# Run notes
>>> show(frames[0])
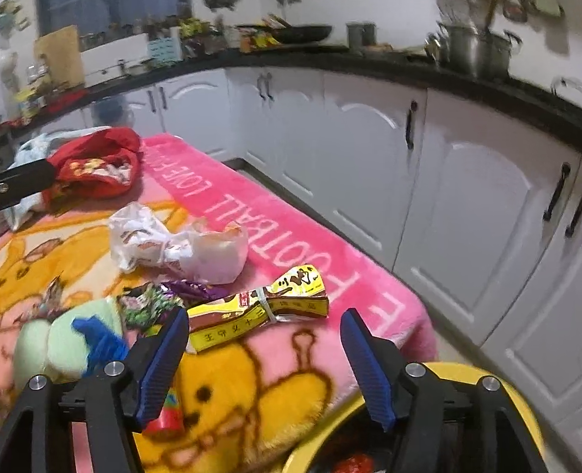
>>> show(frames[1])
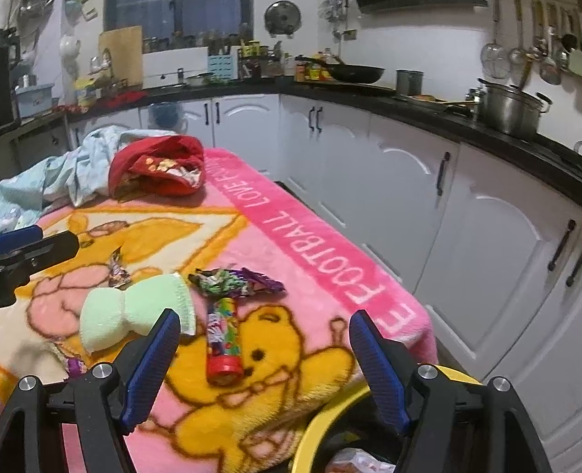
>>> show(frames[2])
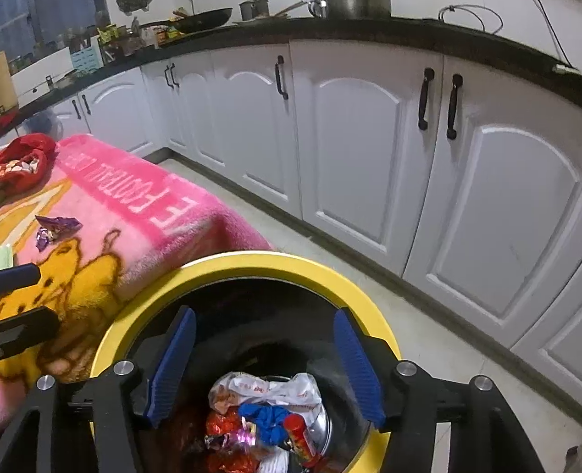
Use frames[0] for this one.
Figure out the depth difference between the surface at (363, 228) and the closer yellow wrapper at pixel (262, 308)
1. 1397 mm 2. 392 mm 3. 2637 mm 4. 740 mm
4.
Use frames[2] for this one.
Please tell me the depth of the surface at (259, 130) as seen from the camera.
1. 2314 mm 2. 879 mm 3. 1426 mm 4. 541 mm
2.
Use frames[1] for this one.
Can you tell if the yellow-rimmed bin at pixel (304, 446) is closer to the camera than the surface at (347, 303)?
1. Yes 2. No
1.
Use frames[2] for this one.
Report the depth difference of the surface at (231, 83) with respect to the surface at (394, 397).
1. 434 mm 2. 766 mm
2.
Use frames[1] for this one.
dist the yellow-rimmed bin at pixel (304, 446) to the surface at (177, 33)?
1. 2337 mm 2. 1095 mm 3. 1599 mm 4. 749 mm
1.
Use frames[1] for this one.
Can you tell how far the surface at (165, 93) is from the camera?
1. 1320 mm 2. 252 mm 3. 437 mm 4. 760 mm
1.
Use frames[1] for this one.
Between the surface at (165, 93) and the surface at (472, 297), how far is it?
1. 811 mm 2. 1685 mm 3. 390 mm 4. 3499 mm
2.
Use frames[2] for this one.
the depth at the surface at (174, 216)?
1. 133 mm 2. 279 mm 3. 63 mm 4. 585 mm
2.
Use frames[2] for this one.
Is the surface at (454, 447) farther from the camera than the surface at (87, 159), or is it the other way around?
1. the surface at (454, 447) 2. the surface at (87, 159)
2.
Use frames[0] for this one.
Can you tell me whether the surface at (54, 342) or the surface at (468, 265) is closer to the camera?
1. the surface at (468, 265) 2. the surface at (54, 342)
2.
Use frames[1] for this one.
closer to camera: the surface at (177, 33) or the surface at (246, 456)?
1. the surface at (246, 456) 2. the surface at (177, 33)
1.
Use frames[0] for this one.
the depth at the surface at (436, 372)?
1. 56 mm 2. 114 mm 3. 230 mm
3.
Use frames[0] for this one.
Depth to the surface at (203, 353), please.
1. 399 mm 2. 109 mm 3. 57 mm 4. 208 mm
4.
